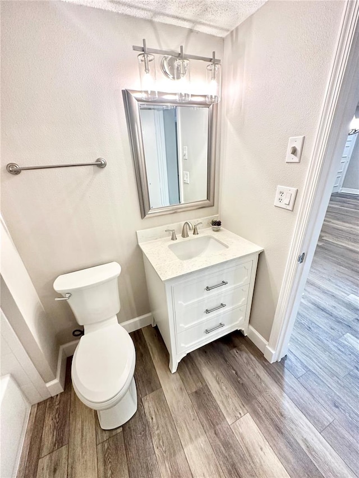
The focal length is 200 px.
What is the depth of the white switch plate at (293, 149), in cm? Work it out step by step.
Opposite edges: (296, 136), (292, 163)
True span ≈ 13.6 cm
Span in the image = √((296 - 292)² + (163 - 136)²) = 27 px
Depth = focal length · true span / span in the image = 200 · 13.6 / 27 = 100.7 cm
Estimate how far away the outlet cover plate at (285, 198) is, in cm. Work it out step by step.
Opposite edges: (287, 186), (282, 208)
True span ≈ 12.5 cm
Span in the image = √((287 - 282)² + (208 - 186)²) = 23 px
Depth = focal length · true span / span in the image = 200 · 12.5 / 23 = 108.7 cm
